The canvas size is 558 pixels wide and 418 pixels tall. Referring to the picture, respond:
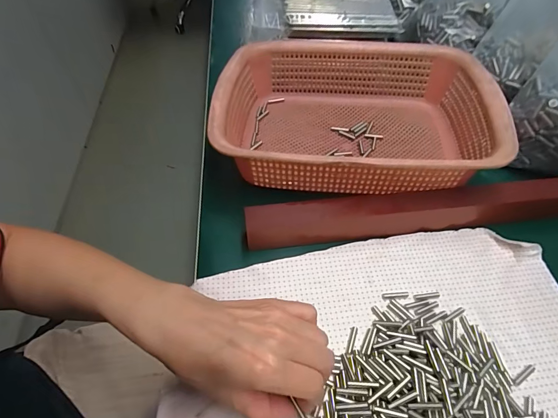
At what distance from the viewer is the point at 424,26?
19.65 inches

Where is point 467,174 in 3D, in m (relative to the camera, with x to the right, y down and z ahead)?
(0.181, -0.033, 0.328)

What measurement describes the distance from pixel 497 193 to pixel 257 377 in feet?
0.947

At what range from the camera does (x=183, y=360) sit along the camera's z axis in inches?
8.53

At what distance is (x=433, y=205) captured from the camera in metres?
0.330

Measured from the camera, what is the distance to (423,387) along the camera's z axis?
0.806 feet

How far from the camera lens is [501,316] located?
0.299 meters

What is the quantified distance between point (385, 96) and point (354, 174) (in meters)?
0.199

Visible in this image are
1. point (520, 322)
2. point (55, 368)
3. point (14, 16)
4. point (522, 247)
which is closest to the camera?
point (520, 322)

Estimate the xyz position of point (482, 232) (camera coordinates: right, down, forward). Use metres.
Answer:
(0.211, 0.025, 0.352)

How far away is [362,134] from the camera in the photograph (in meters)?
0.447

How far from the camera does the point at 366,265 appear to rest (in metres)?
0.329

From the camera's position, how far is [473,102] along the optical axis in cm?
38.4

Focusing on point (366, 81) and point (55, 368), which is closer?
point (55, 368)

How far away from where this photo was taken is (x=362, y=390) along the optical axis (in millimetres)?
249

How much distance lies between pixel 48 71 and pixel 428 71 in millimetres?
1512

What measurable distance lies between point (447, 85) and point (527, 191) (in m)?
0.174

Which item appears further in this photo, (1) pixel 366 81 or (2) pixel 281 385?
(1) pixel 366 81

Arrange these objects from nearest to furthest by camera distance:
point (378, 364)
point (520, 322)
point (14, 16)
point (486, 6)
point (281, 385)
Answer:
point (281, 385), point (378, 364), point (520, 322), point (486, 6), point (14, 16)

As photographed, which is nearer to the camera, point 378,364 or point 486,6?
point 378,364

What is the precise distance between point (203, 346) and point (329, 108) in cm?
36.3

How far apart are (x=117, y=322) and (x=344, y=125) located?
0.351m

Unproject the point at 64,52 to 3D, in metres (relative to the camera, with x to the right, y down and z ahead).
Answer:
(-0.843, -0.617, 1.395)
